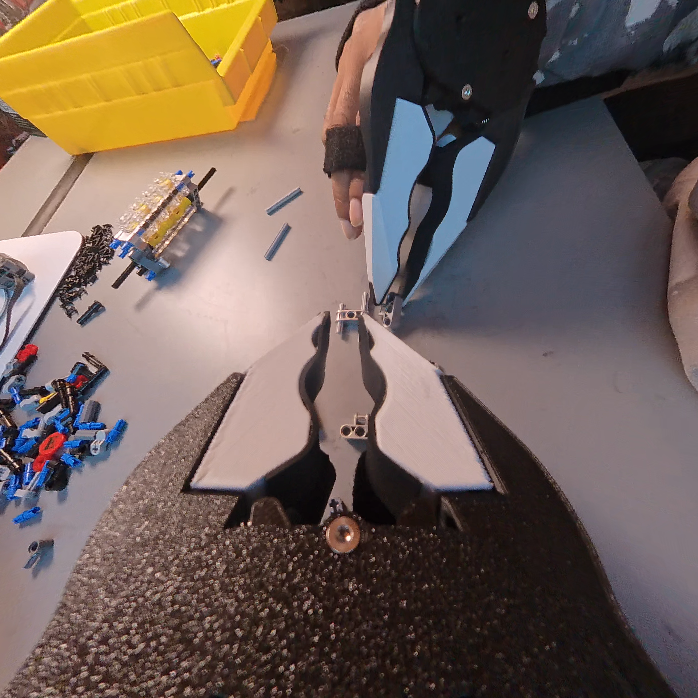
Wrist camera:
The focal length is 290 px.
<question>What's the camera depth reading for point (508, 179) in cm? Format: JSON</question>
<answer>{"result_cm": 23.3}</answer>
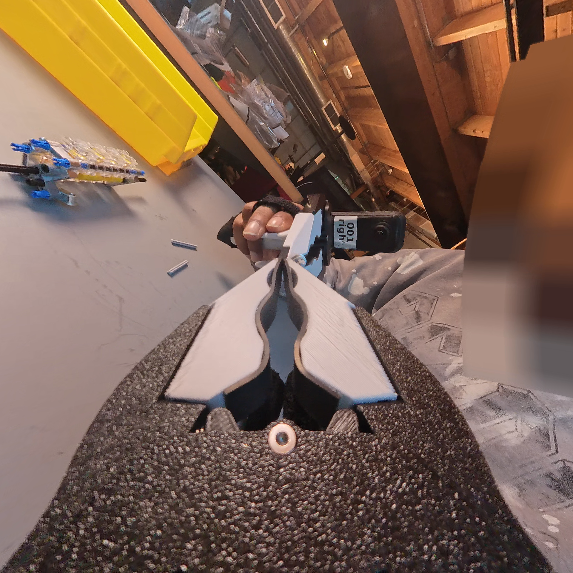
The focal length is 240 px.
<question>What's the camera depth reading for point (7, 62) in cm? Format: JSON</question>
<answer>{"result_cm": 24.7}</answer>
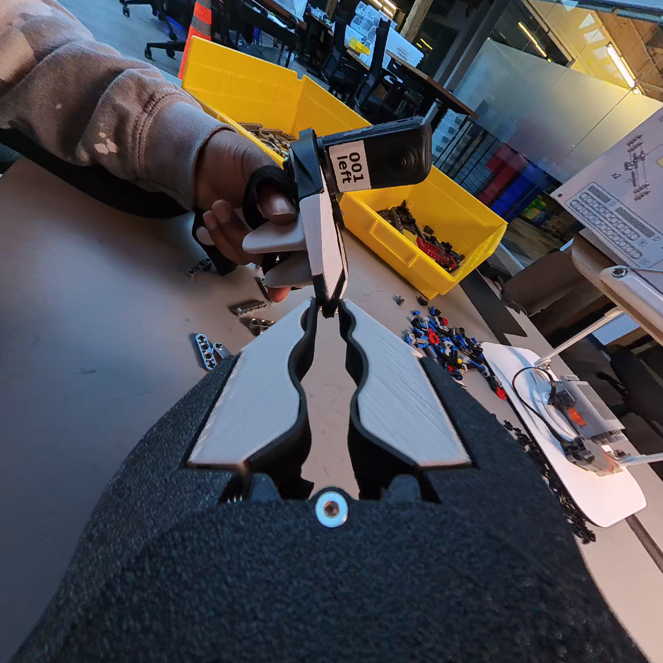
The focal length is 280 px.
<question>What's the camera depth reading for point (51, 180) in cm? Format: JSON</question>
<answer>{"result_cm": 23.7}</answer>
